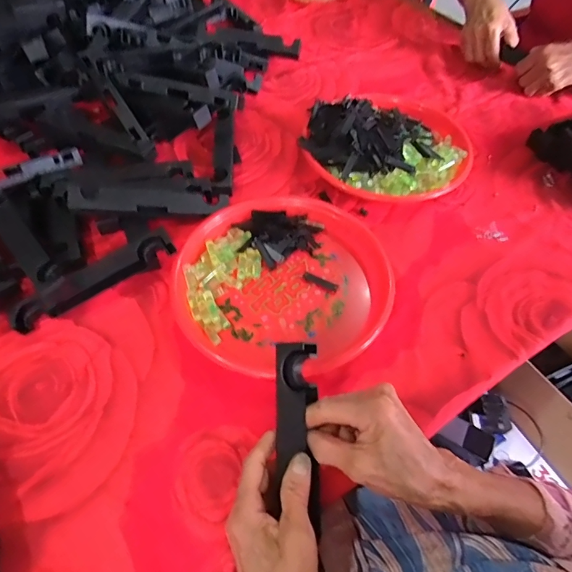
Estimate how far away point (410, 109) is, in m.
0.586
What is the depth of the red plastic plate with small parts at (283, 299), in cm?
49.7
